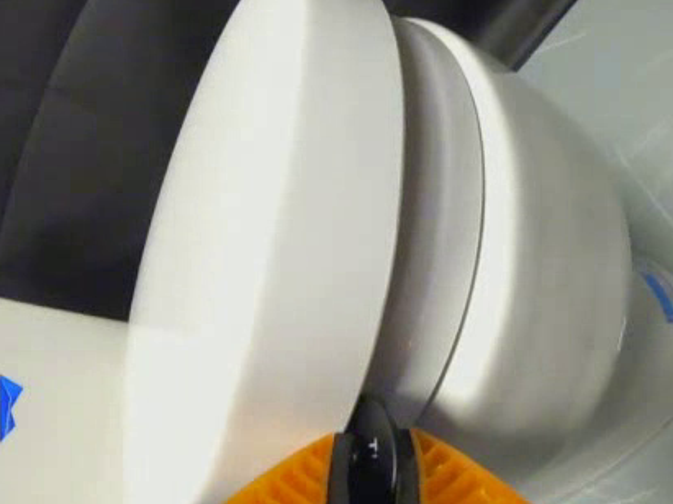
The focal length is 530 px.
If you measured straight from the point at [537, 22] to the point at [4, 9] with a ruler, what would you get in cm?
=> Just about 92.1 centimeters.
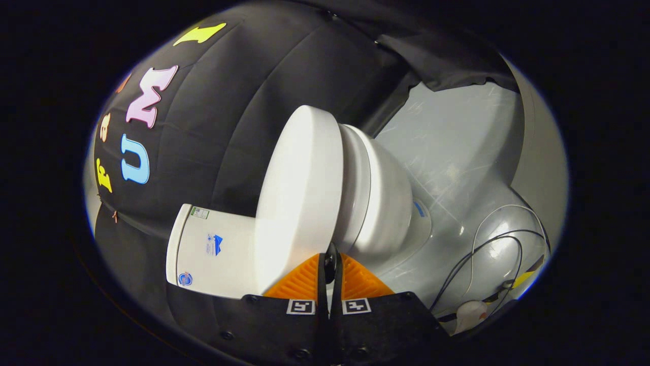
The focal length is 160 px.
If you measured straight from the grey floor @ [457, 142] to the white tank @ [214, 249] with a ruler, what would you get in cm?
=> Just about 97.3 centimeters.
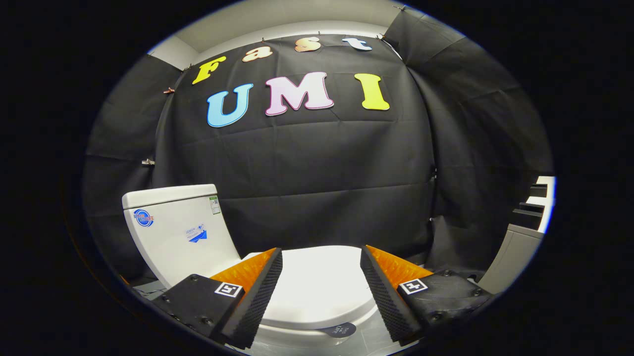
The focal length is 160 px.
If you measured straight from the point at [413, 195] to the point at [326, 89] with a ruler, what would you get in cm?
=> Just about 79.6 centimeters.
